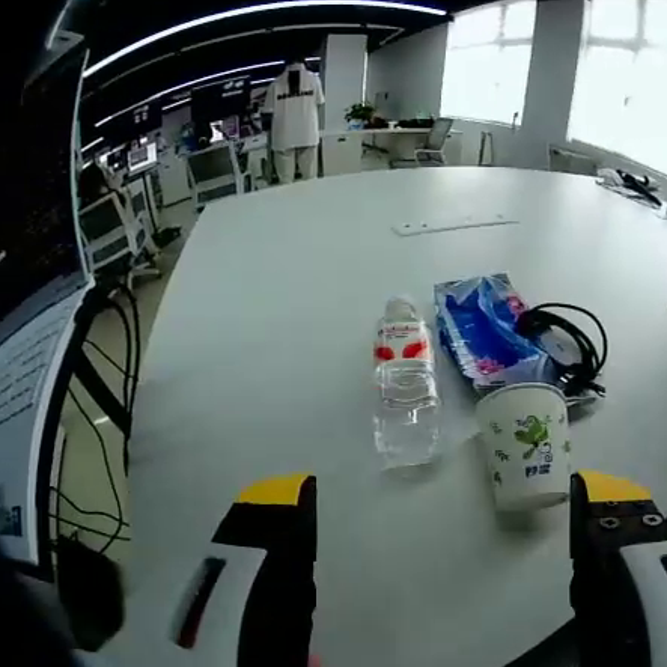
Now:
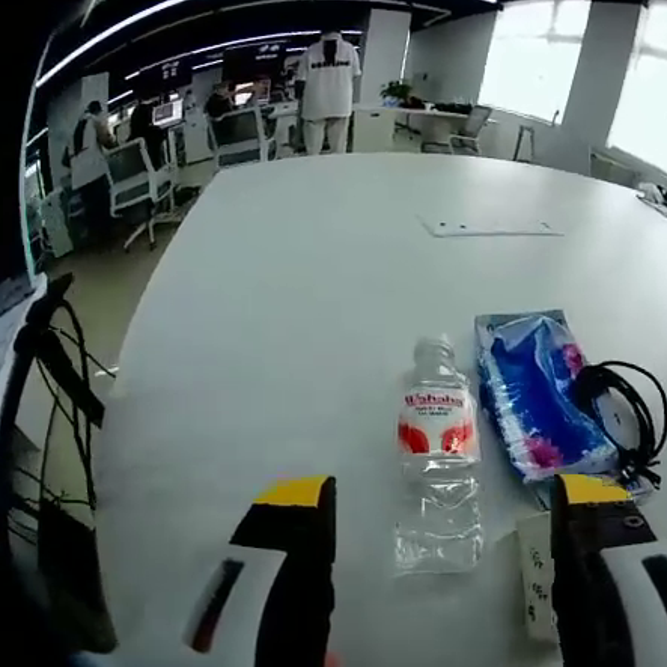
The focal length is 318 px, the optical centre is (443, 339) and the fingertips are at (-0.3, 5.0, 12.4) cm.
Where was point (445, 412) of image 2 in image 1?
[406, 335]
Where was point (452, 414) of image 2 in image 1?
[412, 337]
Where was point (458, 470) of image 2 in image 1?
[423, 381]
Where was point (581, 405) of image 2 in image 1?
[526, 339]
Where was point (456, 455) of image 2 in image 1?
[420, 369]
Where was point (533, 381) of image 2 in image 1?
[480, 322]
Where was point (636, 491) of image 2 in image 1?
[582, 399]
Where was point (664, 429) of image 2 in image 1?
[604, 350]
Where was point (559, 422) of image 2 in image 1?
[501, 346]
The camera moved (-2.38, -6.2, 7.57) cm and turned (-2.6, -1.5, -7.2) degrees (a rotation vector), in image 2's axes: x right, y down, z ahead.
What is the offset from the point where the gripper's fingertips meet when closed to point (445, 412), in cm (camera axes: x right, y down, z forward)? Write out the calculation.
Match in image 1: (406, 335)
Lens distortion: small
With the camera's turn undone = (406, 335) rotated by (2.6, 1.5, 7.2) degrees = (416, 317)
Parallax in y = 317 − 412 = -95 px
Pixels from centre = 317 − 339 = -22 px
Depth = (focal length × move down − pixels from centre × move ahead) ÷ parallax = (318 × (-6.2) − (-22) × 7.57) ÷ (-95) = (-1971.6 − (-166.54)) ÷ (-95) = -1805.06 ÷ (-95) = 19.0 cm
Right of the camera = (x − centre x) × depth ÷ focal length = (445 − 443) × 19.0 ÷ 318 = 0.1 cm
Down from the camera = (y − centre y) × depth ÷ focal length = (412 − 339) × 19.0 ÷ 318 = 4.4 cm
Offset = (right, down, depth) − fingertips = (0.1, 4.4, 19.0) − (-0.3, 5.0, 12.4) = (0.4, -0.6, 6.6) cm
Is that point where the fingertips would close? no
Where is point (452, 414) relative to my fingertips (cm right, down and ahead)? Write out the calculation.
Match in image 1: (412, 337)
Lens distortion: small
With the camera's turn undone = (412, 337) rotated by (2.6, 1.5, 7.2) degrees = (422, 319)
Parallax in y = 319 − 414 = -95 px
Pixels from centre = 319 − 339 = -20 px
Depth = (focal length × move down − pixels from centre × move ahead) ÷ parallax = (318 × (-6.2) − (-20) × 7.57) ÷ (-95) = (-1971.6 − (-151.4)) ÷ (-95) = -1820.2 ÷ (-95) = 19.2 cm
Right of the camera = (x − centre x) × depth ÷ focal length = (452 − 443) × 19.2 ÷ 318 = 0.5 cm
Down from the camera = (y − centre y) × depth ÷ focal length = (414 − 339) × 19.2 ÷ 318 = 4.5 cm
Offset = (right, down, depth) − fingertips = (0.5, 4.5, 19.2) − (-0.3, 5.0, 12.4) = (0.8, -0.5, 6.8) cm
Is that point where the fingertips would close? no
